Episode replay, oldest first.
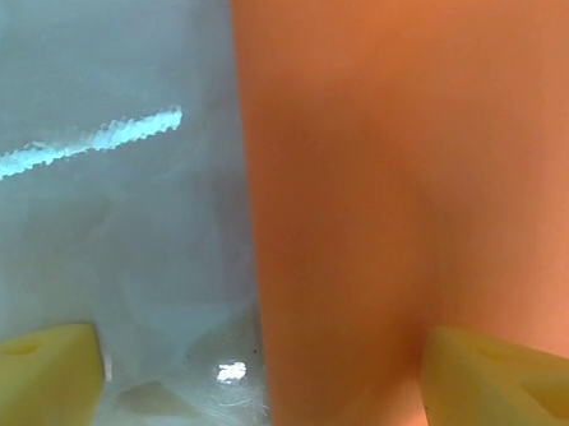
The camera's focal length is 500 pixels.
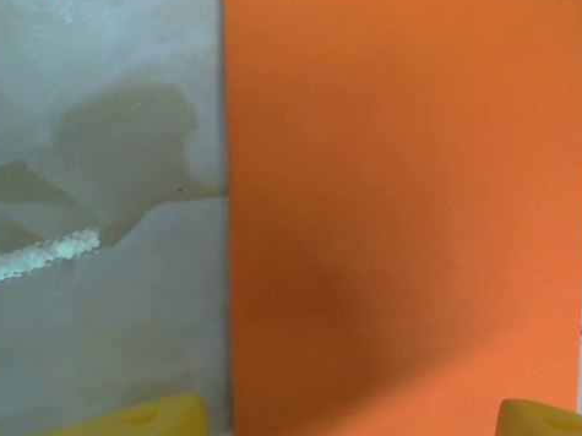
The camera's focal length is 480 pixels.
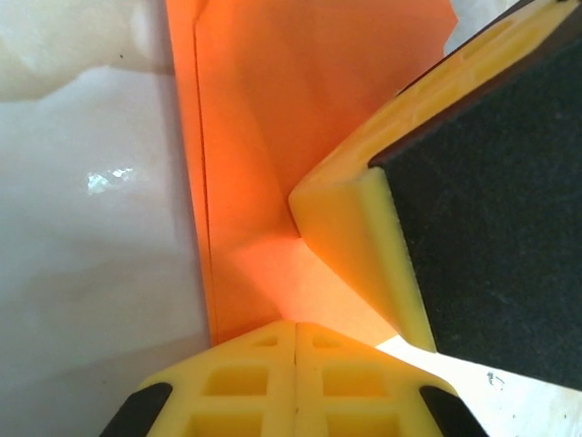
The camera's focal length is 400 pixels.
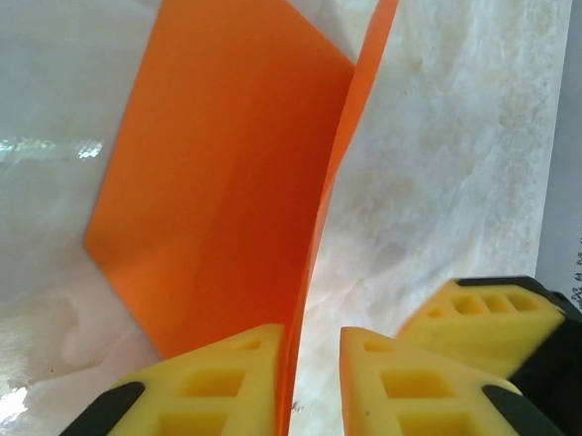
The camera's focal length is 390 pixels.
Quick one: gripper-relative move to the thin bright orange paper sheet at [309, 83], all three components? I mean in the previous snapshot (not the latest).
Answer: Move the gripper 0.1 in right, 2.1 in up and 1.2 in forward.
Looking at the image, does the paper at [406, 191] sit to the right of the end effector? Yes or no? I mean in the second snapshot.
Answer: Yes
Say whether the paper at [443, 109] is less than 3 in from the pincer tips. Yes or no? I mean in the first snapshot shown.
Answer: Yes
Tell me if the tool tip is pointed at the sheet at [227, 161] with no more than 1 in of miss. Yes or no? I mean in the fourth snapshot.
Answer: No
